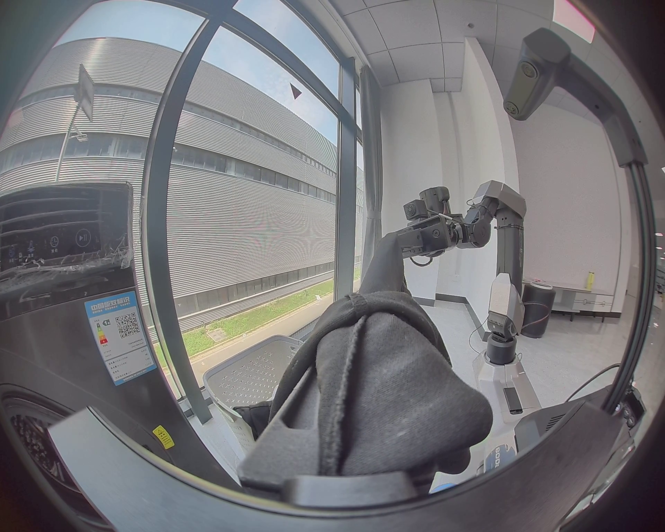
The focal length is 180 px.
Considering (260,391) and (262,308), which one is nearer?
(260,391)

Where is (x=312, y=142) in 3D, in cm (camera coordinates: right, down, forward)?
(-15.7, -91.0, 115.1)

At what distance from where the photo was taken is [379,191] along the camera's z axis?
1.725m

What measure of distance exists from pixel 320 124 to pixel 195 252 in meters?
1.278

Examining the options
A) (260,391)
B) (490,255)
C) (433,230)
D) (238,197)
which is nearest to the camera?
(433,230)

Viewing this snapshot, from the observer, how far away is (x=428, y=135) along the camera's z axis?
166.6 centimetres

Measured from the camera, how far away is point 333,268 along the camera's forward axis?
1.548 metres

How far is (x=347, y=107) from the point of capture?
1405mm

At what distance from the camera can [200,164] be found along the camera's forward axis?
1.898 feet

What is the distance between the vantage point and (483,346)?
3.787 ft

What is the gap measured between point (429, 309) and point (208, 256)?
2023 mm

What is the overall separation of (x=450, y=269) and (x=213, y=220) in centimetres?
237.1

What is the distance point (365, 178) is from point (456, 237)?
5.368ft

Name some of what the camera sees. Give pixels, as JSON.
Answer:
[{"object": "fabric", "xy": [387, 388]}]

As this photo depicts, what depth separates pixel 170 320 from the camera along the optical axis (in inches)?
17.61

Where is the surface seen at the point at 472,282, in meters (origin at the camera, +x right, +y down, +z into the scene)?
(1.568, 0.164, 1.778)

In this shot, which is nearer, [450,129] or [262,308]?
[262,308]

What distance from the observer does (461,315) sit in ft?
5.550
